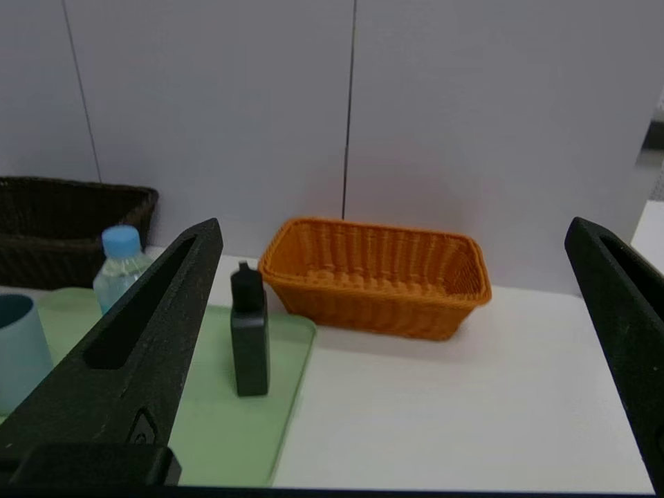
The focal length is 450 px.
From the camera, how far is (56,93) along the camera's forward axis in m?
0.684

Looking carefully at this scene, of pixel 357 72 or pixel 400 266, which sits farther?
pixel 400 266

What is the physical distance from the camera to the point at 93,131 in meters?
0.705

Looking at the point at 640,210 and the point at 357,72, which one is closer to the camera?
the point at 357,72

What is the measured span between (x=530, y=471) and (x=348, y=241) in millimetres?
394

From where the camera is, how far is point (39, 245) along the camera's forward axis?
23.12 inches

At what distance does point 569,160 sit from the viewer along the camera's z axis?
60.0 cm

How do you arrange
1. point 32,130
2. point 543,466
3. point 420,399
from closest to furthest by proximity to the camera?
point 543,466 → point 420,399 → point 32,130

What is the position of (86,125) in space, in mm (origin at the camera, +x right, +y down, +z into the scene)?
(-374, -189, 701)

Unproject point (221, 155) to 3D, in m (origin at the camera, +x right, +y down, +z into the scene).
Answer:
(-0.166, -0.142, 0.688)

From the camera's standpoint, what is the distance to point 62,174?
2.468ft

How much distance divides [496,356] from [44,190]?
73.4 cm

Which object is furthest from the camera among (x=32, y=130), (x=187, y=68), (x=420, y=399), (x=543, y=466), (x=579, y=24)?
(x=32, y=130)

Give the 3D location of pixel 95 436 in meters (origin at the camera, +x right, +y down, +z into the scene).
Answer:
(-0.032, 0.026, 0.062)

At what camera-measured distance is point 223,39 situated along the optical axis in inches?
23.70

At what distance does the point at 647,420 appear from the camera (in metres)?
0.078

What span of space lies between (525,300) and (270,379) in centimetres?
39.4

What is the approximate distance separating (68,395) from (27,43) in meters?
0.769

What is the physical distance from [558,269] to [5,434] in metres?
0.741

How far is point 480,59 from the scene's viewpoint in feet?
1.826

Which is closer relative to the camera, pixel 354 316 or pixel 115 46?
pixel 354 316

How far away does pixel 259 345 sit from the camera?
44.7cm

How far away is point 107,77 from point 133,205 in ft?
0.634
